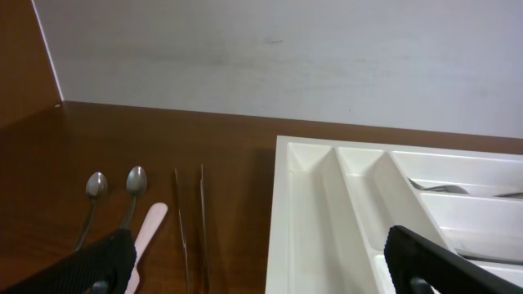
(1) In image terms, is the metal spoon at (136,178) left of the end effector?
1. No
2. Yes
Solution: 2
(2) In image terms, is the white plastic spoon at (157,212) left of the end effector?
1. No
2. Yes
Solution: 2
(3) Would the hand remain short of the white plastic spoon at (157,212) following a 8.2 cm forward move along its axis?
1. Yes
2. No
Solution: 1
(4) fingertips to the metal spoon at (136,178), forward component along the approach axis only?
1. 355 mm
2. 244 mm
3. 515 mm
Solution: 2
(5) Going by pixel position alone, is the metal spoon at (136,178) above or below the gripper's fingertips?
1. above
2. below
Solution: 1
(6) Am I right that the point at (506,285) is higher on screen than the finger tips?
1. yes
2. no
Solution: 2
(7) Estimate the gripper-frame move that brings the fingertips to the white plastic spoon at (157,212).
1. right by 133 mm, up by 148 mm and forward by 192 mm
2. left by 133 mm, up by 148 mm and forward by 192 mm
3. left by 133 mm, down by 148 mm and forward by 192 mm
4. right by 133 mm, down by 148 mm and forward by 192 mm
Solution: 3
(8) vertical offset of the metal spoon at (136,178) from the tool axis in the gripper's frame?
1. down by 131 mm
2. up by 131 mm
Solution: 1
